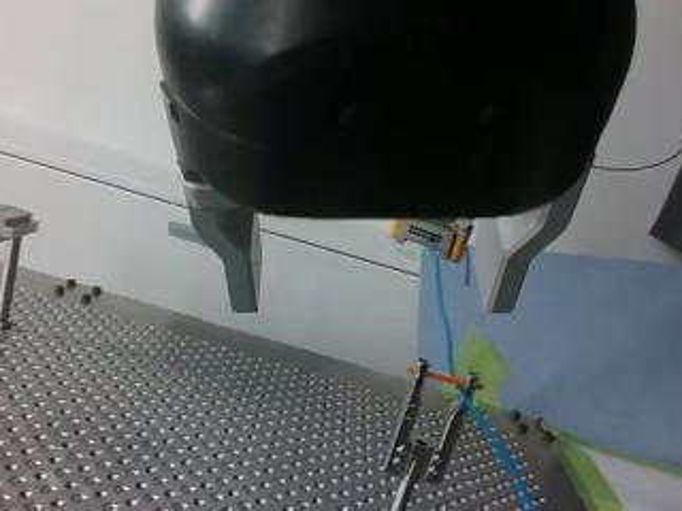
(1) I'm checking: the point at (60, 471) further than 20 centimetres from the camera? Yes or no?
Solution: yes
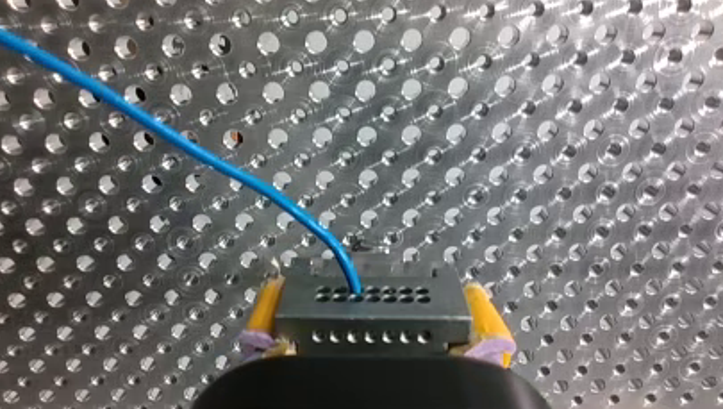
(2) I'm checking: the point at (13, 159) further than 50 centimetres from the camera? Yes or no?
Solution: no
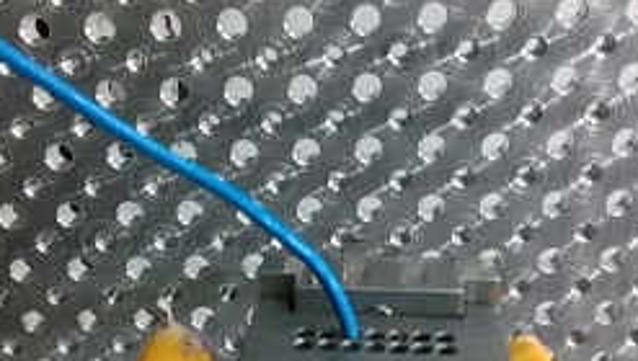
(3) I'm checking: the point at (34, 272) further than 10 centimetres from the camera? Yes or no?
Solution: yes
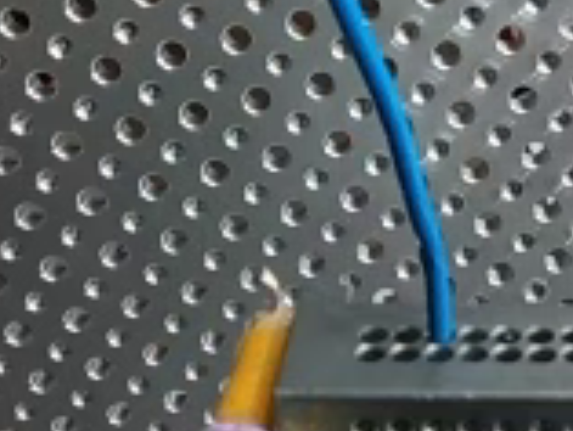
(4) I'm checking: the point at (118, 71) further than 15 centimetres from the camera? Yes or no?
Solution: yes
